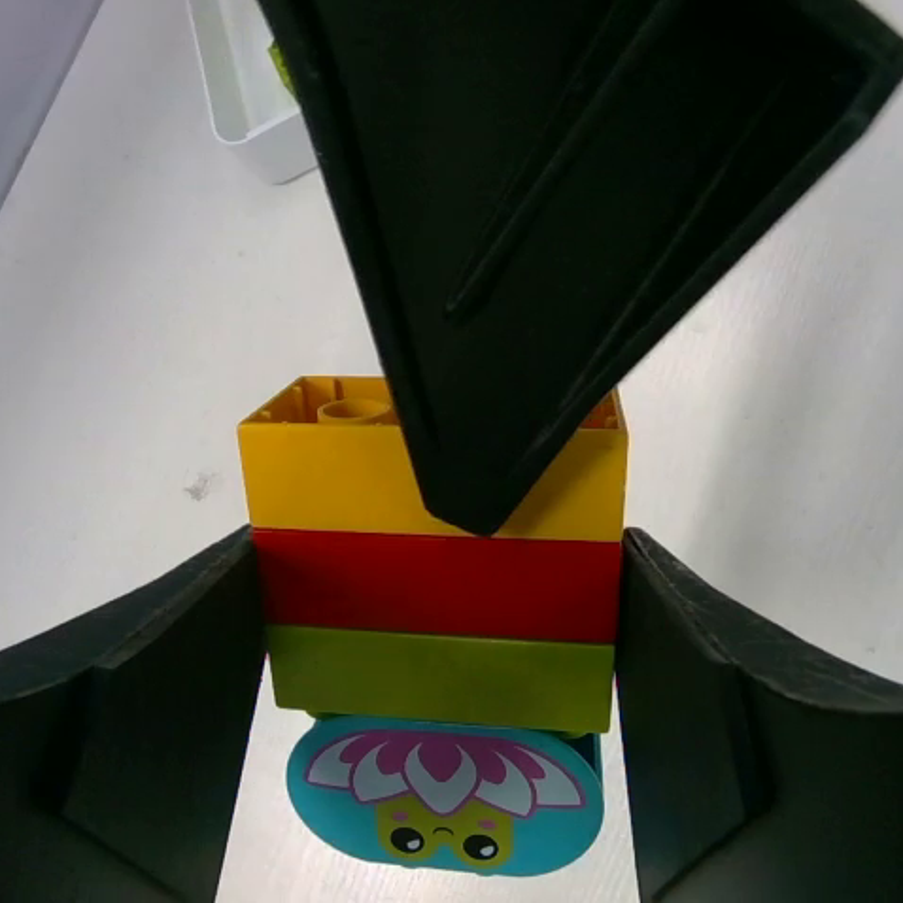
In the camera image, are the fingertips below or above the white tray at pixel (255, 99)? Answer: below
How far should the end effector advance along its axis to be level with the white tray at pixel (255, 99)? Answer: 37.9 centimetres
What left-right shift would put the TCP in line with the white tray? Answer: left 12.3 centimetres
